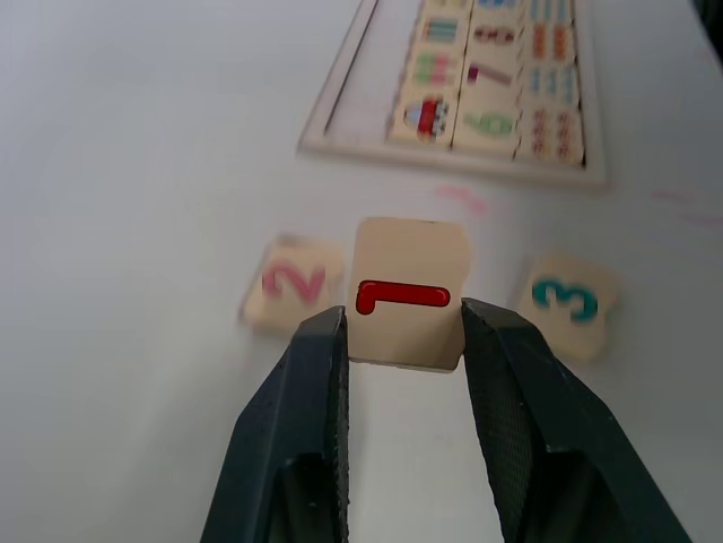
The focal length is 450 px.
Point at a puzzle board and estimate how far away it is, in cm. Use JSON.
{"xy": [495, 74], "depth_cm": 21.7}
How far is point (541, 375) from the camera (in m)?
0.068
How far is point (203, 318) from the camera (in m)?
0.152
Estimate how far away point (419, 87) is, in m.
0.214
